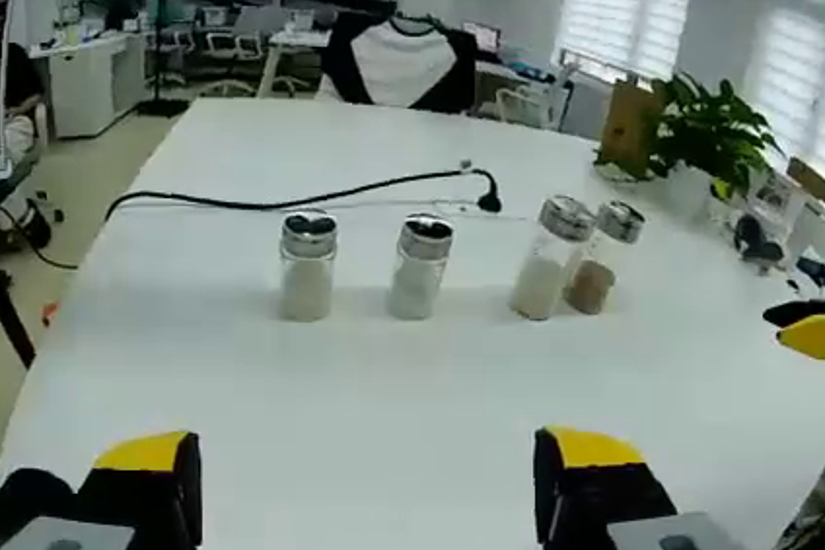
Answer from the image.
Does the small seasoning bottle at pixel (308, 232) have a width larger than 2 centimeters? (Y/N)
Y

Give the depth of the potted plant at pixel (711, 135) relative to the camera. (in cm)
68.8

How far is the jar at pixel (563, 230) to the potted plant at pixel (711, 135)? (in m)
0.760

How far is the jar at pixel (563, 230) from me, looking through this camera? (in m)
0.347

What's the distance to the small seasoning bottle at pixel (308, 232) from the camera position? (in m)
0.313

